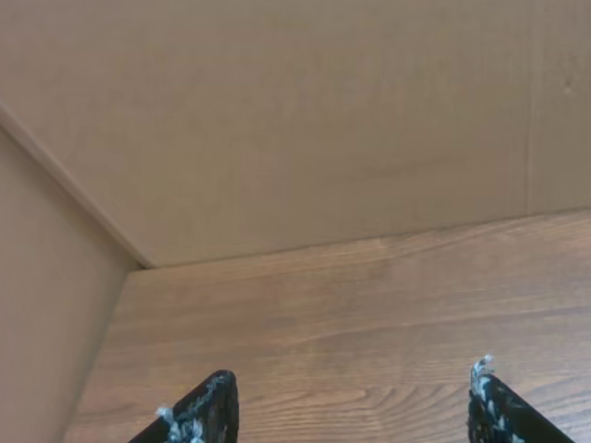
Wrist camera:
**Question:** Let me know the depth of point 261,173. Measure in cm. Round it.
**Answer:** Close to 72 cm.

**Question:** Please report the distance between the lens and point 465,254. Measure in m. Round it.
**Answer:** Roughly 0.70 m.

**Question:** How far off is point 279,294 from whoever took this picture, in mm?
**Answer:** Point 279,294 sits about 787 mm away.

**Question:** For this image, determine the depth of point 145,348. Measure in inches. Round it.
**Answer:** 32 in.

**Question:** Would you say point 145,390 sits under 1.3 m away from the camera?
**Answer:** Yep.

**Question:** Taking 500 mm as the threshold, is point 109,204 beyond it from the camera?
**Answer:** Yep.

